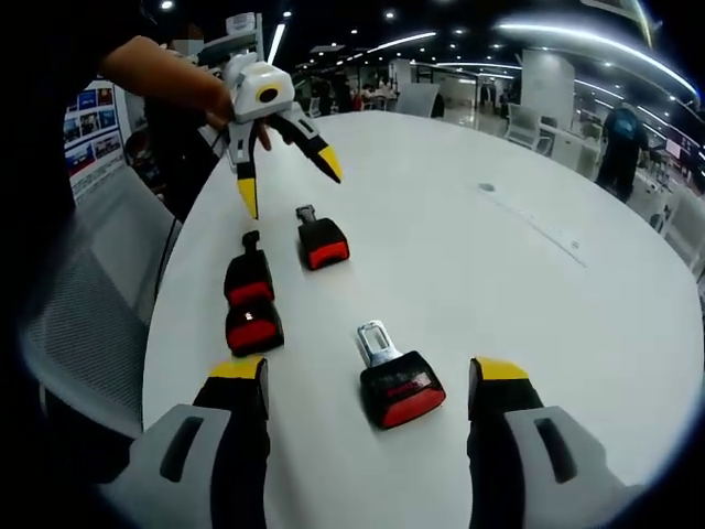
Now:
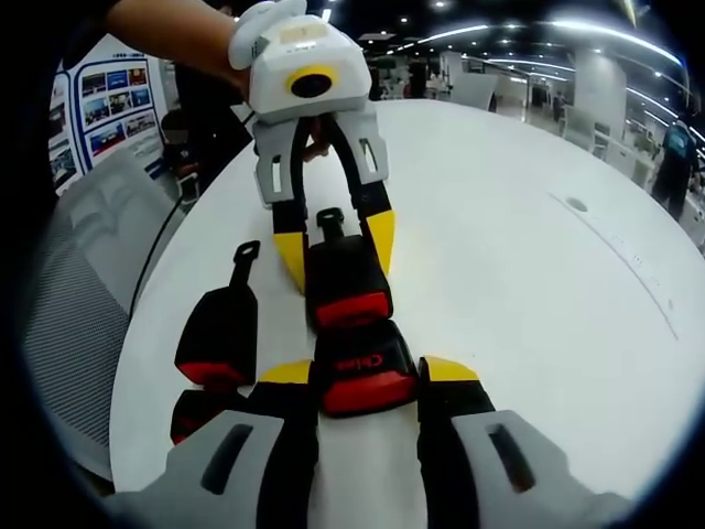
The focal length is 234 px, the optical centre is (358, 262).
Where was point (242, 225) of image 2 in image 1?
[237, 224]
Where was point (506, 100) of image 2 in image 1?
[454, 102]
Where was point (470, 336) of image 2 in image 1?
[395, 263]
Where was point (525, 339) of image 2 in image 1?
[432, 263]
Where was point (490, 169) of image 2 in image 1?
[419, 168]
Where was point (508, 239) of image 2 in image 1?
[424, 213]
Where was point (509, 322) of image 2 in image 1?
[420, 255]
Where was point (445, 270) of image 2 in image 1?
[378, 233]
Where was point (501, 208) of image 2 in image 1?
[422, 195]
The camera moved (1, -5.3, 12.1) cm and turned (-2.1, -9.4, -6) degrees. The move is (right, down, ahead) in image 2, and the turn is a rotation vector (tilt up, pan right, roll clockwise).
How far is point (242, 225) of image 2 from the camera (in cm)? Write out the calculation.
Same point in image 1: (237, 224)
Lens distortion: too large to triangulate
Depth ≈ 28.3 cm
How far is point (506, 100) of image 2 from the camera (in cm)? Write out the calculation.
Same point in image 1: (454, 102)
Lens distortion: too large to triangulate
Depth ≈ 324.3 cm
